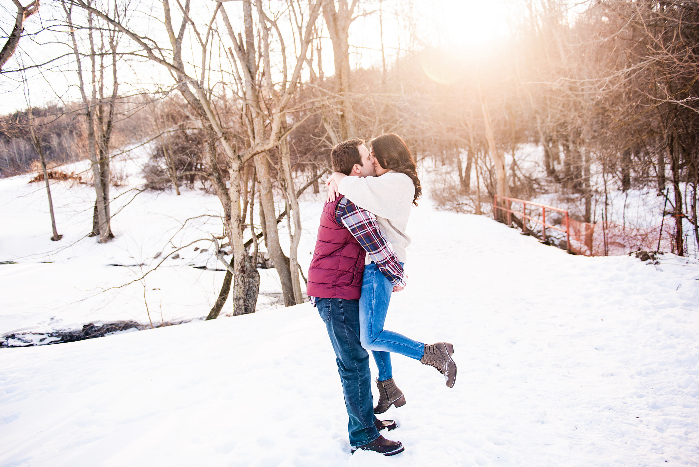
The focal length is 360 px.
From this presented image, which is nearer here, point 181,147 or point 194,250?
point 194,250

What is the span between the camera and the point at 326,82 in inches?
421

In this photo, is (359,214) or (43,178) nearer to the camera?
(359,214)

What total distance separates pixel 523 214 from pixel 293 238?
7072 millimetres

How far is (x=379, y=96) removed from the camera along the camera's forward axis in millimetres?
6738

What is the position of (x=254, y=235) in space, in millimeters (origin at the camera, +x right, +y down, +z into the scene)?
(-2294, 57, 8578)

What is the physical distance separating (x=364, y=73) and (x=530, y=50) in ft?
34.5

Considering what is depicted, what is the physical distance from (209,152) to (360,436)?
659cm

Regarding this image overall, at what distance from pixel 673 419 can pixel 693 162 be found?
8299 millimetres

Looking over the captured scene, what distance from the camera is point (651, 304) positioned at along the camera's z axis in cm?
430

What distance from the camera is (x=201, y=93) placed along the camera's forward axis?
6.09 meters

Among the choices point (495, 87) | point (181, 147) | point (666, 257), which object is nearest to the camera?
point (666, 257)

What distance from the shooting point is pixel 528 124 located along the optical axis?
67.0 ft

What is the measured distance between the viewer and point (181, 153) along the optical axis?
2098 cm

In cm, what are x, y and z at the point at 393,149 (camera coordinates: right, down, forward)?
(28, -54, 231)

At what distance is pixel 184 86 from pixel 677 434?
7901 mm

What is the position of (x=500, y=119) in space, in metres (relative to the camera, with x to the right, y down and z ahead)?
(7.68, -5.79, 18.17)

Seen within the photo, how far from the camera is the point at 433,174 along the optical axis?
1008 inches

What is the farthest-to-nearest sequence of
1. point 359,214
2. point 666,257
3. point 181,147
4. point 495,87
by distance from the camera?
point 181,147
point 495,87
point 666,257
point 359,214

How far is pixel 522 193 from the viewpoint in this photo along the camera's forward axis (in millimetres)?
18141

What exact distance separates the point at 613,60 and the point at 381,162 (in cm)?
1044

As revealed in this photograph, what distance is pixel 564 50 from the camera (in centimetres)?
1552
